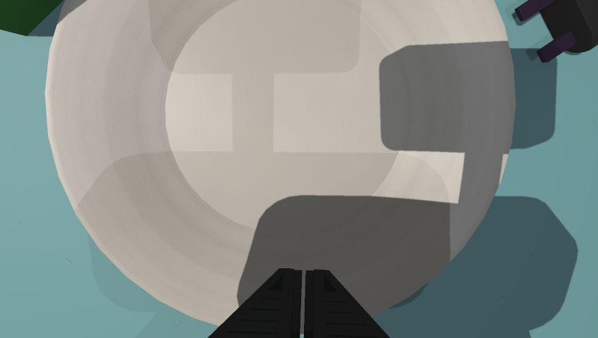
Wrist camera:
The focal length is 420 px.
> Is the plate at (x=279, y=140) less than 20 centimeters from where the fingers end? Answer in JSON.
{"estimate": true}
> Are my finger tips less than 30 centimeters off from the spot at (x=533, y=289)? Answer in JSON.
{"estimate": true}
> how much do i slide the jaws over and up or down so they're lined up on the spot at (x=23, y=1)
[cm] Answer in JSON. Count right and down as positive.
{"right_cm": -11.2, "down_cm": -5.7}
